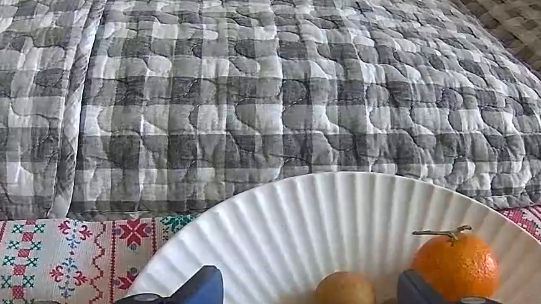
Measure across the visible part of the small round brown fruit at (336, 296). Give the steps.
Physical span ≈ 2.4 cm
Edge pixels: (314, 297), (373, 295)
Span in the image = √((373 − 314)² + (297 − 295)²) = 59 px
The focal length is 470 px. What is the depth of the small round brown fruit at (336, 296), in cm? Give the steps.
Distance from the camera = focal length × physical span / span in the image = 470 × 2.4 / 59 = 19.1 cm
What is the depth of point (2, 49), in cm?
22.0
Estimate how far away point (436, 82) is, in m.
0.275
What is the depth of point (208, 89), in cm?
24.5
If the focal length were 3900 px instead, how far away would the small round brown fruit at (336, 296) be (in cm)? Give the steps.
Distance from the camera = focal length × physical span / span in the image = 3900 × 2.4 / 59 = 158.6 cm
